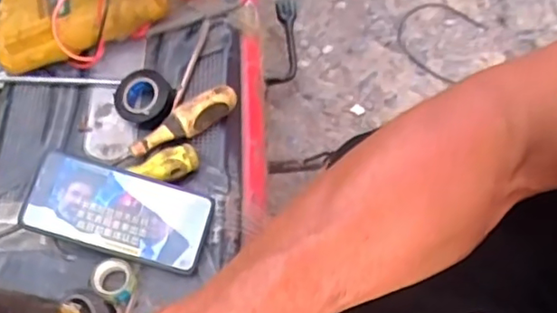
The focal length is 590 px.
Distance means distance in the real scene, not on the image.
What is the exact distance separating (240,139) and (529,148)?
349 mm

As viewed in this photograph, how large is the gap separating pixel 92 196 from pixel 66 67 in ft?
0.616

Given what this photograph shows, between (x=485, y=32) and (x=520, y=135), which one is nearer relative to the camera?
(x=520, y=135)

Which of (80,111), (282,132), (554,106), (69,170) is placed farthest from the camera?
(282,132)

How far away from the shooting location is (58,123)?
0.619 m

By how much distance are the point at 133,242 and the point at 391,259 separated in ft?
0.924

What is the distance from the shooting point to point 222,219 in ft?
1.840

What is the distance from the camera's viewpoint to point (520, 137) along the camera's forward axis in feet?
1.068

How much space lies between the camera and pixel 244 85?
2.189 feet

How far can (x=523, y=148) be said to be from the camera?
328 mm

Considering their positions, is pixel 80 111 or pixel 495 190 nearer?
pixel 495 190

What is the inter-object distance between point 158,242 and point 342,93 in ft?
2.032

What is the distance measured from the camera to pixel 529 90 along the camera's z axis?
0.321 meters

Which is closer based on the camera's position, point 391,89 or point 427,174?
point 427,174

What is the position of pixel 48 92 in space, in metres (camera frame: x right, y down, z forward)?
(-0.246, -0.067, 0.644)

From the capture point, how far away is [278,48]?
1.116 metres

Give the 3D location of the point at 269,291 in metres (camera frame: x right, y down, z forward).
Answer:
(-0.005, 0.068, 0.292)

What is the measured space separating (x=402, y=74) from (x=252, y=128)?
1.678 ft

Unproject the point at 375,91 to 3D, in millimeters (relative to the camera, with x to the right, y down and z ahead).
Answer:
(172, -112, 1062)

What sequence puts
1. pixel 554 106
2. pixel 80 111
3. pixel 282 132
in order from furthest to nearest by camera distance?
pixel 282 132 → pixel 80 111 → pixel 554 106

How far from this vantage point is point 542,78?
0.320 metres

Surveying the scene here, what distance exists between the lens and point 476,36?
1.126 metres

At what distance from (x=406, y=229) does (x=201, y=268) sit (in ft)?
0.851
